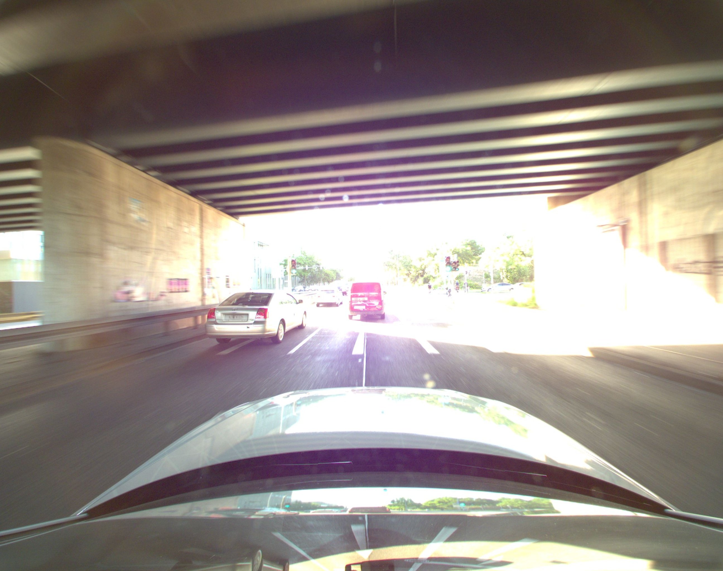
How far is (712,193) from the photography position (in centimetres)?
658

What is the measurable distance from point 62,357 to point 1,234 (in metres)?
20.3

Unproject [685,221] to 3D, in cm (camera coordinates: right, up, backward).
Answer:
(843, 163, -716)

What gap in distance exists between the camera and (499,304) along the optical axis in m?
16.3

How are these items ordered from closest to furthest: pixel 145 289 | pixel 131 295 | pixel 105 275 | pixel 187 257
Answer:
pixel 105 275 → pixel 131 295 → pixel 145 289 → pixel 187 257

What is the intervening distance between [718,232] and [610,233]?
2820mm

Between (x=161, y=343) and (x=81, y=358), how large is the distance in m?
1.53

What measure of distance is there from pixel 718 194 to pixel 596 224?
11.3 ft

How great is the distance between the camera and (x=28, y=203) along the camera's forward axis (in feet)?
36.6

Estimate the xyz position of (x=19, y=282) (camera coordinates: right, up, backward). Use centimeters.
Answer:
(-2656, 14, -2073)

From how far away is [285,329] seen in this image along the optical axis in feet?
26.0

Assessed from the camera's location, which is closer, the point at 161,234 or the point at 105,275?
the point at 105,275

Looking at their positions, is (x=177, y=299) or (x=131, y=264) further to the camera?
(x=177, y=299)

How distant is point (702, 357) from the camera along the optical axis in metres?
4.75

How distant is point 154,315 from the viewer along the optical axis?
7.03 metres

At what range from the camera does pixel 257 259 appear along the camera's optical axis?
62.8 metres

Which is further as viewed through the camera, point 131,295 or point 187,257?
point 187,257

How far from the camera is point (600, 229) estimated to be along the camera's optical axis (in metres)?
9.64

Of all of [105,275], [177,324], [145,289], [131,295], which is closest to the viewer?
[105,275]

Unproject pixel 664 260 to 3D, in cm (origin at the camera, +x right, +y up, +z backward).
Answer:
(845, 65, -768)

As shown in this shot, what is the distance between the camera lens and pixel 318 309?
1768 centimetres

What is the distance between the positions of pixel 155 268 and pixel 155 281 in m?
0.40

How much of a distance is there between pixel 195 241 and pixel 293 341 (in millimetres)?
5931
